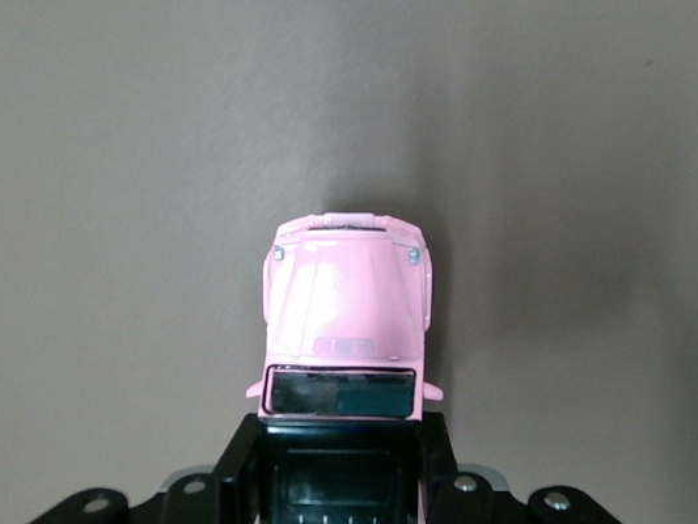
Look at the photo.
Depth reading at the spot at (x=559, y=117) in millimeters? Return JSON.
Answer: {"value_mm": 188}
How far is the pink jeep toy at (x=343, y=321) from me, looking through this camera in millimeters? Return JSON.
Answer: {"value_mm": 145}
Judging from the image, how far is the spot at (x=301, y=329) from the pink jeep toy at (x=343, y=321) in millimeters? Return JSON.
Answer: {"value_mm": 12}
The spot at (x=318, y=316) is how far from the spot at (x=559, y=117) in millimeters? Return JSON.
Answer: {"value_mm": 121}
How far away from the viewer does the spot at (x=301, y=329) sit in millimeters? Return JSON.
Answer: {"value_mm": 146}
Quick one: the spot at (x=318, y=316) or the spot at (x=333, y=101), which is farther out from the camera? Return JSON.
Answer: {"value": "spot at (x=333, y=101)"}
